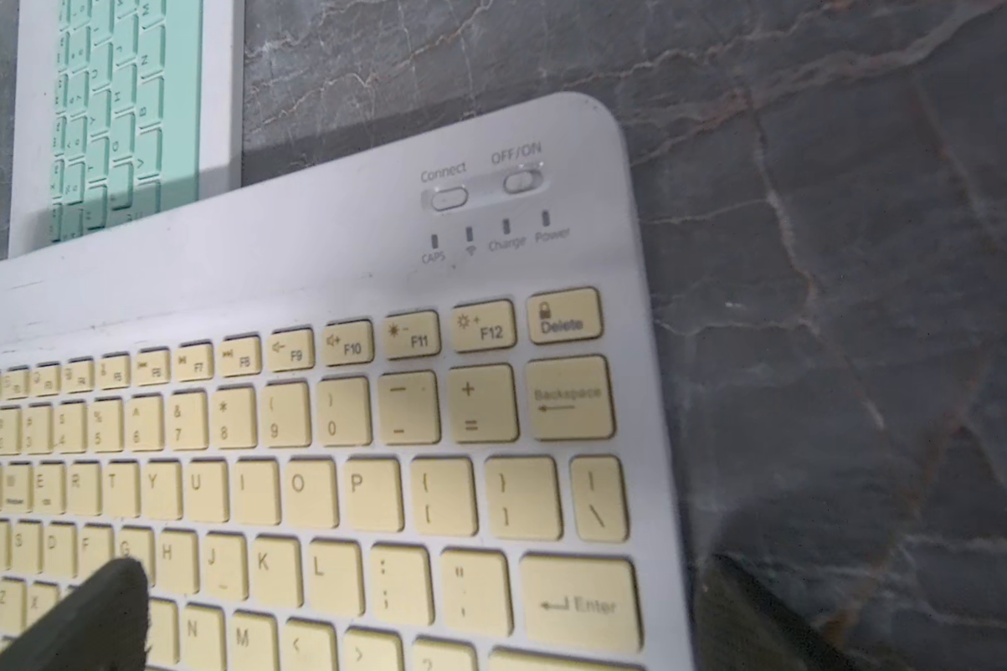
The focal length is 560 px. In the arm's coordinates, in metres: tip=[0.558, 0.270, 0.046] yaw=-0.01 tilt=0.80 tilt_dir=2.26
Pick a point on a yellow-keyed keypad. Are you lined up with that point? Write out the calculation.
Yellow-keyed keypad: pixel (290, 491)
Spot straight below the gripper: (477, 571)
Offset right in the picture ≈ -0.049 m
Offset up in the picture ≈ 0.009 m
Picture right, in the arm's axes = (cos(yaw), sin(yaw)) = (cos(-0.01), sin(-0.01)) = (1.000, -0.010)
Picture up, in the arm's axes = (-sin(yaw), cos(yaw)) = (0.010, 1.000)
Move = offset right × picture right + offset up × picture up = -0.049 × (1.000, -0.010) + 0.009 × (0.010, 1.000) = (-0.049, 0.009) m
Goal = tip + move = (0.558, 0.270) + (-0.049, 0.009) = (0.509, 0.279) m
Length of the move = √((-0.049)² + 0.009²) = 0.050 m
Lined up (within 0.02 m)? 0.050 ≥ 0.02, so no
